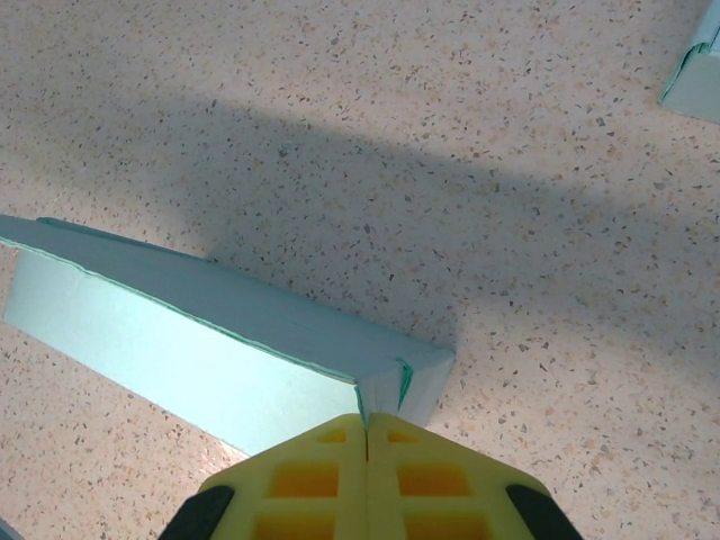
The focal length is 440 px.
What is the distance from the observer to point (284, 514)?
2.30 inches

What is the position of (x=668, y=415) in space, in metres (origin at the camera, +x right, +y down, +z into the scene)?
(0.128, 0.059, 0.182)

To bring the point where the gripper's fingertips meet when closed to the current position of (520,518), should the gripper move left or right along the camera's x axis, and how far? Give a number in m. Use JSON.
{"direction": "right", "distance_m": 0.019}

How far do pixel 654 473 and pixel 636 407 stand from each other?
0.026 metres

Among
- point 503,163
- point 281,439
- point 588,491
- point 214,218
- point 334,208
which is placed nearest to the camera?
point 281,439

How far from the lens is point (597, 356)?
19.4 centimetres

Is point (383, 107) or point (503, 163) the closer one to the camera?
point (503, 163)

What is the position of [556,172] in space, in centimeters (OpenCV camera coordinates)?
(9.4, -4.9, 21.1)

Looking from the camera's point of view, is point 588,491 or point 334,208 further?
point 334,208

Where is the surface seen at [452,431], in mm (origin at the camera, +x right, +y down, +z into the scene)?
(43, 74, 206)

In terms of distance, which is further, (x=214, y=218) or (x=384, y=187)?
(x=214, y=218)

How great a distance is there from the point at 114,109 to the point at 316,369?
288 millimetres

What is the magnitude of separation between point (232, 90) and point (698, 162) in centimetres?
25.4

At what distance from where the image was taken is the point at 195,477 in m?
0.242

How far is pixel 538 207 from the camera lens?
0.692 ft

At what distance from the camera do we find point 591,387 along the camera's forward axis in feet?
0.631

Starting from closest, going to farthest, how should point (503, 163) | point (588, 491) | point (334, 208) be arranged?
point (588, 491)
point (503, 163)
point (334, 208)

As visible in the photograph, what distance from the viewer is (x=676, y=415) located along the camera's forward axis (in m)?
0.181

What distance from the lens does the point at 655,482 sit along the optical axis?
180mm

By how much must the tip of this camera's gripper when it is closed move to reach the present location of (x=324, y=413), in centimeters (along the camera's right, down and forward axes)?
(-1.1, 0.1, 2.1)

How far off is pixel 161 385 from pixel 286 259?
0.391ft

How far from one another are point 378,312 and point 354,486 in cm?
16.4

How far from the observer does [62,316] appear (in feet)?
0.502

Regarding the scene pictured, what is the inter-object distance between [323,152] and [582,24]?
0.147 m

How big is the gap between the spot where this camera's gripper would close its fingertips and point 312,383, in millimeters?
26

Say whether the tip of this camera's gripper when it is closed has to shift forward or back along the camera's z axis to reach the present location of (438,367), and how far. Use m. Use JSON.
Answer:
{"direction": "forward", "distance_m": 0.089}

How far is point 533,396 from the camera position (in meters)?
0.199
